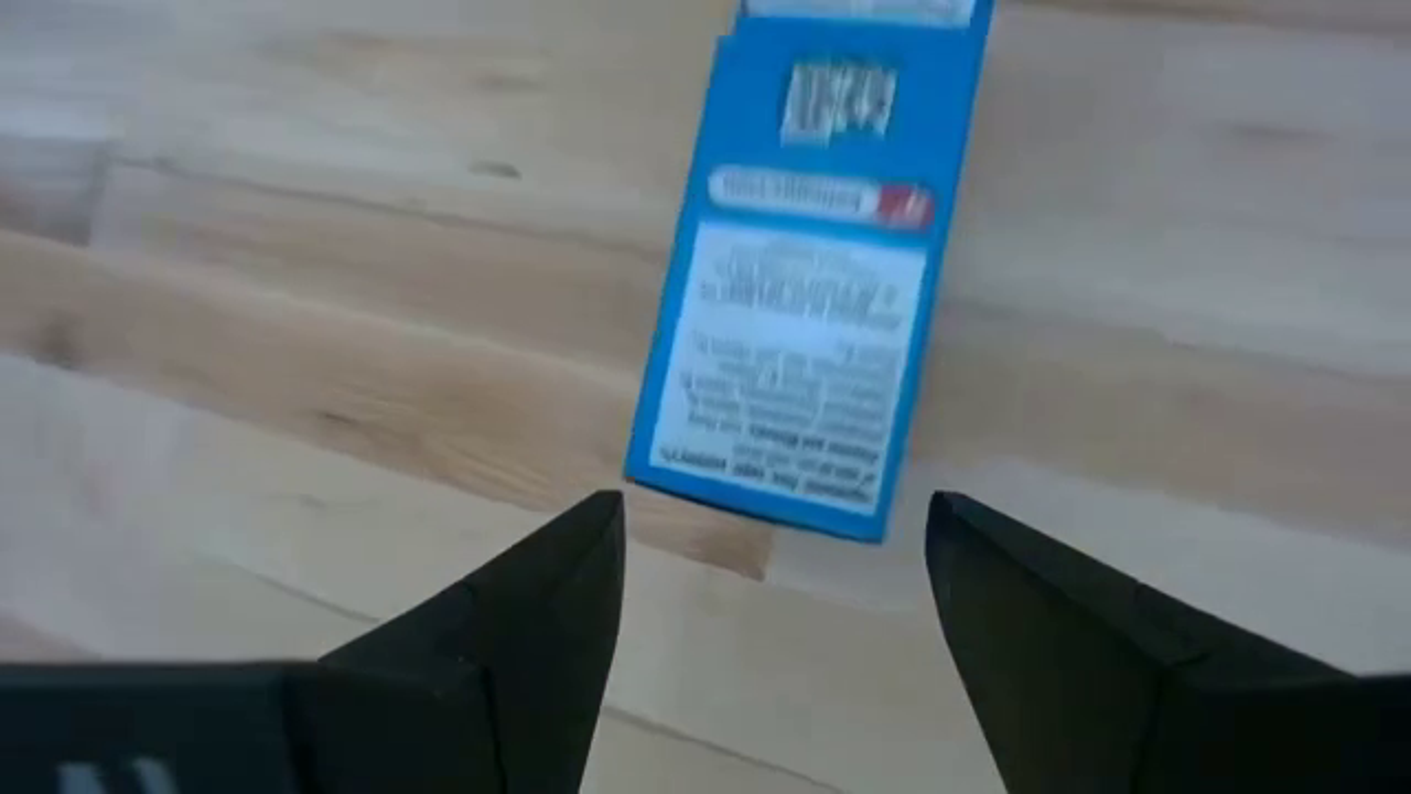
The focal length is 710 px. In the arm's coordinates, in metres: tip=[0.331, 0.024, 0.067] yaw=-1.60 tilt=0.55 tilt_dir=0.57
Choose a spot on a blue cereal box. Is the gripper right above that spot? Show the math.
Blue cereal box: at (781, 378)
Spot straight below the gripper: (781, 522)
Error right in the picture ≈ 0.000 m
Error up in the picture ≈ 0.022 m
Picture right, in the arm's axes = (cos(yaw), sin(yaw)) = (cos(-1.60), sin(-1.60)) = (-0.029, -1.000)
Picture up, in the arm's axes = (-sin(yaw), cos(yaw)) = (1.000, -0.029)
Move = error right × picture right + error up × picture up = 0.000 × (-0.029, -1.000) + 0.022 × (1.000, -0.029) = (0.022, -0.001) m
New position = tip + move = (0.331, 0.024) + (0.022, -0.001) = (0.353, 0.023) m
Length of the move = √(0.022² + (-0.001)²) = 0.022 m
Lined up (within 0.02 m)? 0.022 ≥ 0.02, so no
